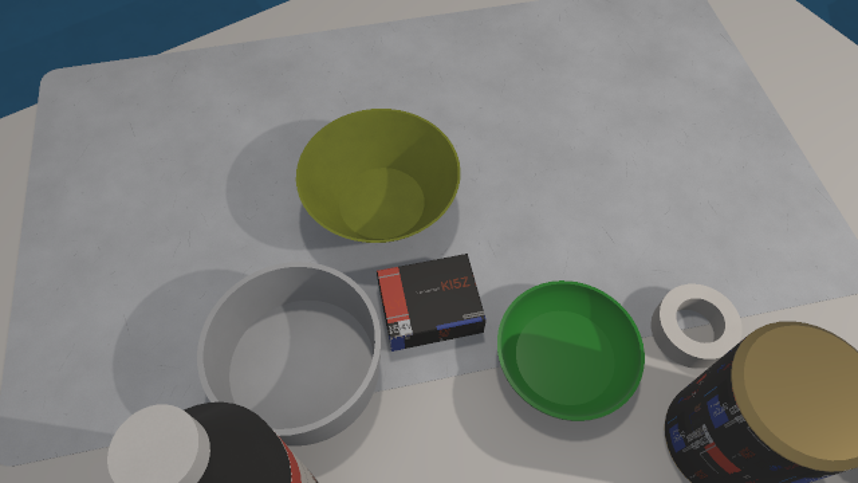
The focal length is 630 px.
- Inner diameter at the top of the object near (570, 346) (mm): 90
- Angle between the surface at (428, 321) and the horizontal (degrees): 0
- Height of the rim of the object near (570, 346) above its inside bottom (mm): 18
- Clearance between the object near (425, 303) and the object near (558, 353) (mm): 9
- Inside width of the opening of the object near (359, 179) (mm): 113
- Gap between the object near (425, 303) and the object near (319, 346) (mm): 6
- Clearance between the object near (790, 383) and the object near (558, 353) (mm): 24
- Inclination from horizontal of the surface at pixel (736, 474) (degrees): 90
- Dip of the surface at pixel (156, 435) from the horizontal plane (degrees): 0
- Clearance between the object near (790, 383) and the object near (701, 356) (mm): 10
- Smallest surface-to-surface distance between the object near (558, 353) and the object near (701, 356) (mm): 17
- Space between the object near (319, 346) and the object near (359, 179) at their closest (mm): 25
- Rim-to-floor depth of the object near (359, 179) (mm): 40
